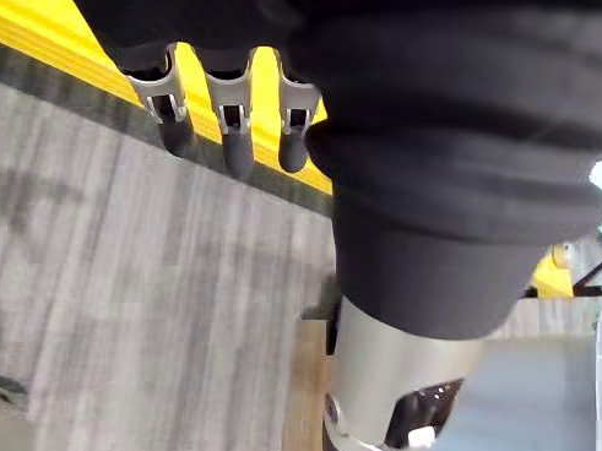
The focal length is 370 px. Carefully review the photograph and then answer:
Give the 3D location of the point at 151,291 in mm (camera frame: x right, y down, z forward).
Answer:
(-239, 105, 606)

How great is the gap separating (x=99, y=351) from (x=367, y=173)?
0.601 meters

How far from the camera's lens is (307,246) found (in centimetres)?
81.9

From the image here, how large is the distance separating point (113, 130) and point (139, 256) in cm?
20.8

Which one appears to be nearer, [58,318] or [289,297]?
[58,318]

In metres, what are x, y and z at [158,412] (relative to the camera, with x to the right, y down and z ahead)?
(-0.218, 0.287, 0.586)

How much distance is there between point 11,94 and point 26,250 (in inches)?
8.71

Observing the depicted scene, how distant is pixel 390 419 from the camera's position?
9.5 cm

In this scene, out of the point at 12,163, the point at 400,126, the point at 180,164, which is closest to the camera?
the point at 400,126

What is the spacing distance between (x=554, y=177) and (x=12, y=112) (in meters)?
0.664

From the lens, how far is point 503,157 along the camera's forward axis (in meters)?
0.058

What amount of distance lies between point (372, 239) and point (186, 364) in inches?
24.67

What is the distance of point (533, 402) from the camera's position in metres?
0.496

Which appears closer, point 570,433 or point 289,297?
point 570,433

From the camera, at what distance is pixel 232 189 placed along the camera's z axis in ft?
2.380

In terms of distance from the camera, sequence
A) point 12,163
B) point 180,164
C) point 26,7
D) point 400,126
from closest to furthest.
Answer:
1. point 400,126
2. point 26,7
3. point 12,163
4. point 180,164

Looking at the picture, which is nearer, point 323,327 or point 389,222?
point 389,222

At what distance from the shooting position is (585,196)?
62 millimetres

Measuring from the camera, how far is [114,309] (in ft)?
1.869

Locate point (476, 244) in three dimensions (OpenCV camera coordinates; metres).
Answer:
(0.032, 0.003, 0.066)

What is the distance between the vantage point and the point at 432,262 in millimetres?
71

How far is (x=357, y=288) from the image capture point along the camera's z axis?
0.278 feet

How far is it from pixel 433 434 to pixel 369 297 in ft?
0.160
